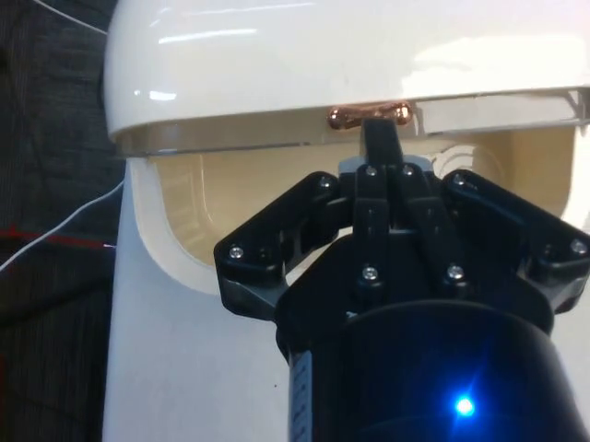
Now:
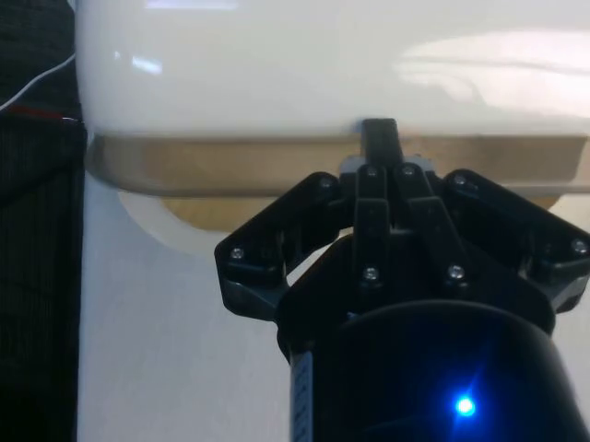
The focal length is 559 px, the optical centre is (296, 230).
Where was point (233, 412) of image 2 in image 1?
out of view
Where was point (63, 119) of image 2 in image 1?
[104, 246]
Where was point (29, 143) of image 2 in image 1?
[71, 270]
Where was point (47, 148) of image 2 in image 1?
[87, 274]
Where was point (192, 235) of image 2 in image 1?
[205, 271]
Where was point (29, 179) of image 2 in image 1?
[67, 288]
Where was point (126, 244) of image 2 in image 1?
[149, 315]
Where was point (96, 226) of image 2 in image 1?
[121, 297]
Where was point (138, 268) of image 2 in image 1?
[159, 339]
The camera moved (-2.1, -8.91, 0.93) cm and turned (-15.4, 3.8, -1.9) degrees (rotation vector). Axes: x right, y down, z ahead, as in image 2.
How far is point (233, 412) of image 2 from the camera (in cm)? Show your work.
Same point in image 1: out of view, so can't triangulate
Depth ≈ 63.3 cm
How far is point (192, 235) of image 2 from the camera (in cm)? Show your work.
Same point in image 1: (205, 271)
Lens distortion: small
With the camera's turn undone = (205, 271) rotated by (15.4, -3.8, 1.9) degrees = (165, 115)
Shift in y = 115 - 235 = -120 px
Pixels from centre = 115 - 230 = -115 px
Depth = (focal length × move down - pixels from centre × move ahead) / shift = (559 × (-8.91) - (-115) × 0.93) / (-120) = (-4980.69 - (-106.95)) / (-120) = -4873.74 / (-120) = 40.6 cm
